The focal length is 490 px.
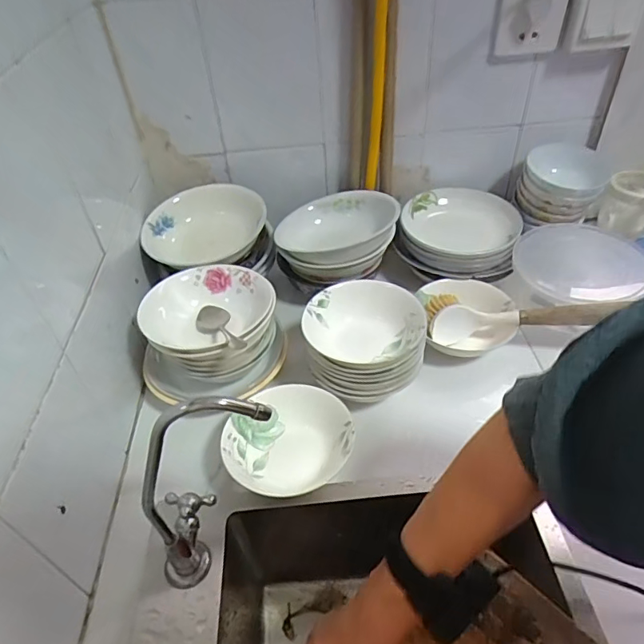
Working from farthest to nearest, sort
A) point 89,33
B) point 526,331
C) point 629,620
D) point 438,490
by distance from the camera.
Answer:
point 526,331 > point 89,33 > point 629,620 > point 438,490

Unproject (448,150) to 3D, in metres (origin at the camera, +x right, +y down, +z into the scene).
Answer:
(0.214, -0.290, 0.823)

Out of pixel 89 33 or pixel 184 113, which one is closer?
pixel 89 33

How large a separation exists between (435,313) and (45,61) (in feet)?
1.717

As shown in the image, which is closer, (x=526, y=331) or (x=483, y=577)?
(x=483, y=577)

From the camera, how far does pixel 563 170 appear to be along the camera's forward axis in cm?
76.9

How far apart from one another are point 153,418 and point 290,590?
280 mm

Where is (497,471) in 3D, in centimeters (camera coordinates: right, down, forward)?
(12.1, 10.3, 33.5)

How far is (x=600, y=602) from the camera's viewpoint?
420 mm

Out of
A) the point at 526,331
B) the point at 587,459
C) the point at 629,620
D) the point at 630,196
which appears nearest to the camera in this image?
the point at 587,459

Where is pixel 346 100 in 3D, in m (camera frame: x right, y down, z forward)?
(0.035, -0.321, 0.703)

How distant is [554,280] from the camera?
682 millimetres

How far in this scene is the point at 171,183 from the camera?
2.536 ft

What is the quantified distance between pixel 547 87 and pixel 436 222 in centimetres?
23.6

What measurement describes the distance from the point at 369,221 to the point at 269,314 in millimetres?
291

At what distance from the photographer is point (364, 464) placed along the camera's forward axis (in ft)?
1.812

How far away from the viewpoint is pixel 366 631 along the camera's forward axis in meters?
0.375

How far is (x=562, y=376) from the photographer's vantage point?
29.1 centimetres

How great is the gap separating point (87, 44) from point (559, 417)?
2.008 ft

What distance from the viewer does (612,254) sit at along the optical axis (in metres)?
0.691

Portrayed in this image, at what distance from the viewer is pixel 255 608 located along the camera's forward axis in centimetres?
59.0

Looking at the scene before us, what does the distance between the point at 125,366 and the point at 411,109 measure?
0.533m

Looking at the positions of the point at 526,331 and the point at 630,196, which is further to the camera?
the point at 630,196
